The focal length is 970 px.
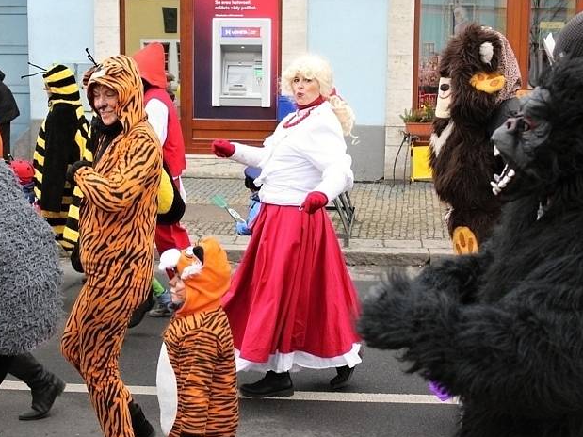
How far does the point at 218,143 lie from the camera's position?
5.32 metres

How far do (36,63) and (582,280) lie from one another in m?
12.4

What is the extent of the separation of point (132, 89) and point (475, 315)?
7.44 ft

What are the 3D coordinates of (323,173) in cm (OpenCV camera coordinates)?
(17, -24, 514)

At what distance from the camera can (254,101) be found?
45.0ft

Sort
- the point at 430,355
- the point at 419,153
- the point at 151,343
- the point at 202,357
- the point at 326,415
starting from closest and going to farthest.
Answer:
the point at 430,355, the point at 202,357, the point at 326,415, the point at 151,343, the point at 419,153

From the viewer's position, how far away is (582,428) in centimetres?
223

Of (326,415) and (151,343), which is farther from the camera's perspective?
(151,343)

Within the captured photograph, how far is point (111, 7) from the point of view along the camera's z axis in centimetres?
1335

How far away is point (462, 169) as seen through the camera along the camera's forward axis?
476cm

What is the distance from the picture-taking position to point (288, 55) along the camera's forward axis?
13.2 metres

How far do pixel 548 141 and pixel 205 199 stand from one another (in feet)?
31.3

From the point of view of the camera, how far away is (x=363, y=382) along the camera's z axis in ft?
18.6

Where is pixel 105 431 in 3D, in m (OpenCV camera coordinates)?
(-0.77, 0.88, 4.02)

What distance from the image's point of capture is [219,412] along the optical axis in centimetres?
356

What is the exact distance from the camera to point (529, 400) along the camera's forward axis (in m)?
2.07

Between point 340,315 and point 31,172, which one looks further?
point 31,172

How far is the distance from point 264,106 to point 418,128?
231 cm

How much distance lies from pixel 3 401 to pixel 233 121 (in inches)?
349

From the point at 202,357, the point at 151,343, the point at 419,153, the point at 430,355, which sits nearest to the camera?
the point at 430,355

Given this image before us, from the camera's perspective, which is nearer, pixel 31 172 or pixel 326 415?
pixel 326 415

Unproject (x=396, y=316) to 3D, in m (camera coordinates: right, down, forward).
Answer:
(0.23, 0.21, 2.11)

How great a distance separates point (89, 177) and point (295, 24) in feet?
31.6
